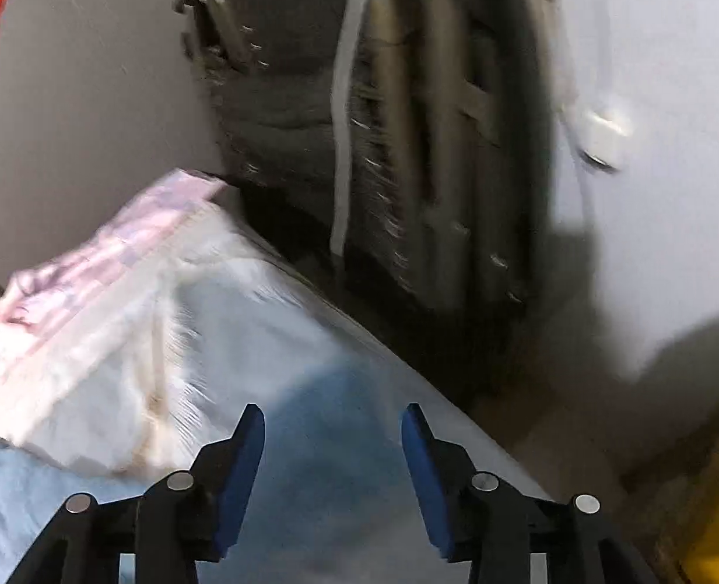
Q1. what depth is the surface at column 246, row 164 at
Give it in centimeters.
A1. 60.7

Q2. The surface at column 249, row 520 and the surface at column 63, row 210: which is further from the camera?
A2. surface at column 63, row 210

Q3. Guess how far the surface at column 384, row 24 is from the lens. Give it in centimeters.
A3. 20.1

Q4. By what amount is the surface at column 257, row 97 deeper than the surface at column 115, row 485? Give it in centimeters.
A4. 26.4

